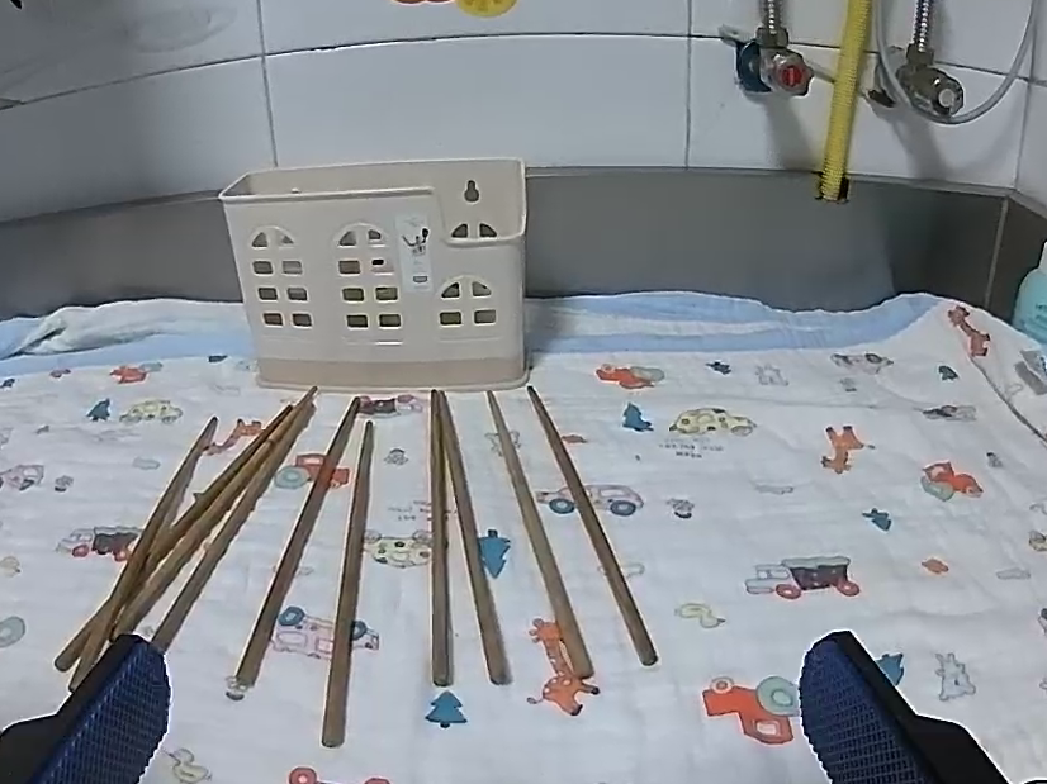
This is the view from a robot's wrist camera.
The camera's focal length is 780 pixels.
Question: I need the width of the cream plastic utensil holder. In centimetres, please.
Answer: about 18.9 cm

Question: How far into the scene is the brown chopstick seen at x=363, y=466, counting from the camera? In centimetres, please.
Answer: about 45.4 cm

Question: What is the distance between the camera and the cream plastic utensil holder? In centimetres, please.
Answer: about 48.5 cm

